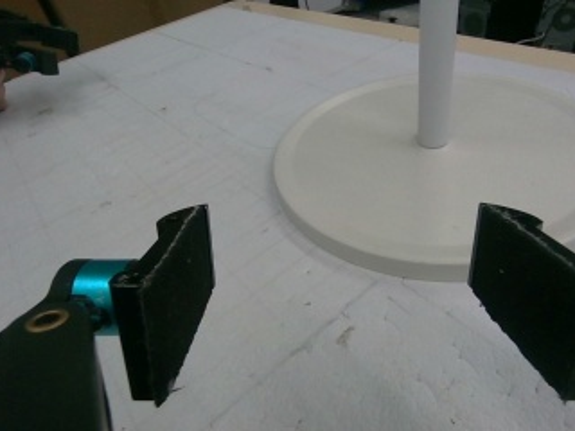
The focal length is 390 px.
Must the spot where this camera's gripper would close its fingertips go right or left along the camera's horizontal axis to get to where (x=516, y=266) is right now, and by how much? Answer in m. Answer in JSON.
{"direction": "right", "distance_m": 0.037}

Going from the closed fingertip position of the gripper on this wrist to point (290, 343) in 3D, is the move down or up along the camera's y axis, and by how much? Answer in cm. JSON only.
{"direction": "down", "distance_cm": 5.1}

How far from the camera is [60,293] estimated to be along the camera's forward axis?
0.245ft

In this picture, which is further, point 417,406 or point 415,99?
point 415,99

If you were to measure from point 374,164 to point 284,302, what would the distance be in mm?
108

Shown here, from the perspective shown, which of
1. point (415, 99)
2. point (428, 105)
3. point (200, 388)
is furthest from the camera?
point (415, 99)

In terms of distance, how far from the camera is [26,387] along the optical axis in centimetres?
5.0

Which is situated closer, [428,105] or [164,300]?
[164,300]

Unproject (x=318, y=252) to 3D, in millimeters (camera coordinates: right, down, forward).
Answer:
(17, 20, 212)

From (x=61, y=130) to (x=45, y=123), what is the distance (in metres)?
0.04

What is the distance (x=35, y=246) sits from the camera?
26.0cm

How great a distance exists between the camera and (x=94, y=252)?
0.24 m

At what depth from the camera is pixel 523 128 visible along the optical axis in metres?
0.24

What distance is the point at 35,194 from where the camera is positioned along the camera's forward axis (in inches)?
12.17

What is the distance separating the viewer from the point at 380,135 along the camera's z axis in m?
0.27

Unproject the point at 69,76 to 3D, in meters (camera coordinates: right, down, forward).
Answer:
(-0.291, -0.186, 0.528)

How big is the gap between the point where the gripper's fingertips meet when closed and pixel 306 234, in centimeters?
10.9

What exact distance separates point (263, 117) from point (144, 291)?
28.6cm

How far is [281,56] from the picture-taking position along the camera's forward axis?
17.33 inches

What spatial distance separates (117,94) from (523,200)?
1.371 ft

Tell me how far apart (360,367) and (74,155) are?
0.31m

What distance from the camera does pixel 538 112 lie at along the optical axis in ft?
0.83

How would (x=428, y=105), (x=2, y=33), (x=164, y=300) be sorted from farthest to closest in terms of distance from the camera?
1. (x=2, y=33)
2. (x=428, y=105)
3. (x=164, y=300)

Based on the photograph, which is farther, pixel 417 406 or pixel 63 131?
pixel 63 131

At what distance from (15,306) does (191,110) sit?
0.732ft

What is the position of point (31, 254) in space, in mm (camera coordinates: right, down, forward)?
(-164, 25, 255)

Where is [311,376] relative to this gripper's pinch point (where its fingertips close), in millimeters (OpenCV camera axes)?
(-3, 60, 49)
